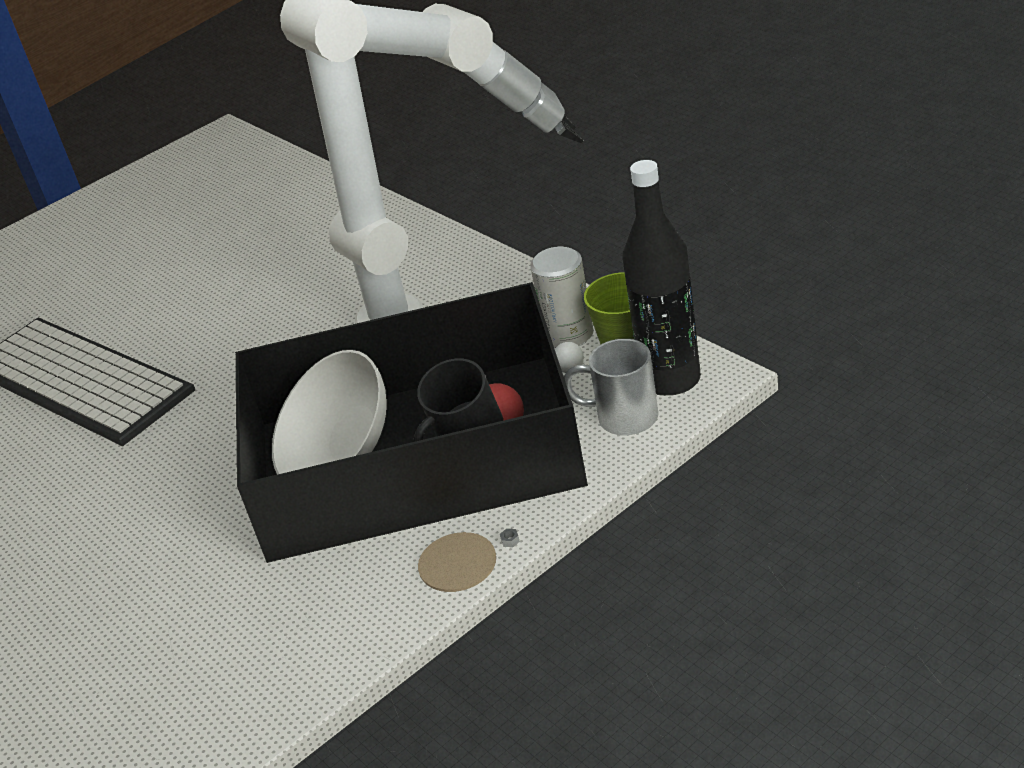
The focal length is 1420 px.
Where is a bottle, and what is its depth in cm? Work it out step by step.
Pixel: (660, 288)
Edge pixels: (626, 282), (689, 273)
Apparent size = √((689 − 626)² + (282 − 273)²) = 64 px
Real size ≈ 7.3 cm
Depth = focal length × real size / apparent size = 1420 × 7.3 / 64 = 162.0 cm
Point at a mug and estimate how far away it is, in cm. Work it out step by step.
Pixel: (620, 394)
Edge pixels: (604, 343), (616, 434)
Apparent size = √((616 − 604)² + (434 − 343)²) = 92 px
Real size ≈ 11.0 cm
Depth = focal length × real size / apparent size = 1420 × 11.0 / 92 = 169.8 cm
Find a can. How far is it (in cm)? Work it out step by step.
Pixel: (562, 294)
Edge pixels: (552, 247), (571, 341)
Apparent size = √((571 − 552)² + (341 − 247)²) = 96 px
Real size ≈ 12.4 cm
Depth = focal length × real size / apparent size = 1420 × 12.4 / 96 = 183.4 cm
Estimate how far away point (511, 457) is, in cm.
159.4
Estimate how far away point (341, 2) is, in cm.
164.1
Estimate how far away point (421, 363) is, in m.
1.812
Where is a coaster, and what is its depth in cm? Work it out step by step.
Pixel: (457, 562)
Edge pixels: (419, 574), (494, 549)
Apparent size = √((494 − 419)² + (574 − 549)²) = 79 px
Real size ≈ 8.7 cm
Depth = focal length × real size / apparent size = 1420 × 8.7 / 79 = 156.4 cm
